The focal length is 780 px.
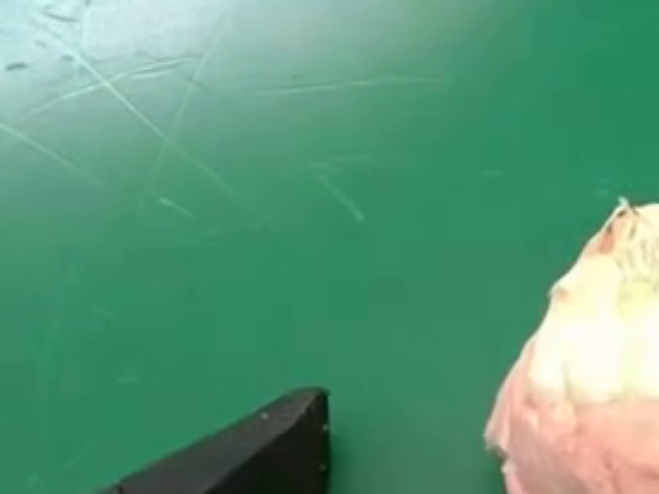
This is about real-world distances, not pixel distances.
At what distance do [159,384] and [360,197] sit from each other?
43 mm

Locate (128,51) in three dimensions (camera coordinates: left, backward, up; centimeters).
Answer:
(3.9, -16.9, 3.9)

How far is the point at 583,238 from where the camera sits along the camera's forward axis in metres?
0.12

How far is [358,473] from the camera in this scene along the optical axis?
0.10m

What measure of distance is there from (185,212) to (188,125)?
0.070 ft

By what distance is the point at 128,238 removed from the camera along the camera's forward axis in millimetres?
135

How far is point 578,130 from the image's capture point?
0.438 ft

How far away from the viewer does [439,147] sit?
0.14m

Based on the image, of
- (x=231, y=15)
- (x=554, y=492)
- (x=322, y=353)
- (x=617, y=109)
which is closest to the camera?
(x=554, y=492)

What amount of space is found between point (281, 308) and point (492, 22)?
7.6 cm

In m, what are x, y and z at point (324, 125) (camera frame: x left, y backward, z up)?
(0.000, -0.144, 0.022)

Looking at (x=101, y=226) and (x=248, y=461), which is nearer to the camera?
(x=248, y=461)

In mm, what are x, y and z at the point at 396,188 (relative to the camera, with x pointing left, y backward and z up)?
(-12, -132, 10)

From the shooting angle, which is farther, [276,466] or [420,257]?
[420,257]

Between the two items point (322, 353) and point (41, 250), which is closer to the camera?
point (322, 353)

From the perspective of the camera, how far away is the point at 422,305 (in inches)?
4.57

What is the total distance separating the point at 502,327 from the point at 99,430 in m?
0.06

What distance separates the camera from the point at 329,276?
4.82 inches

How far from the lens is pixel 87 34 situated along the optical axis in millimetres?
175

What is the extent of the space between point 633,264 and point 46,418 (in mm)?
83

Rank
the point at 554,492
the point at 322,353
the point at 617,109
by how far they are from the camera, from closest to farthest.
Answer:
the point at 554,492
the point at 322,353
the point at 617,109

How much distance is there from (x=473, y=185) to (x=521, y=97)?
0.02 metres

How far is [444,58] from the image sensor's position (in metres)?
0.15
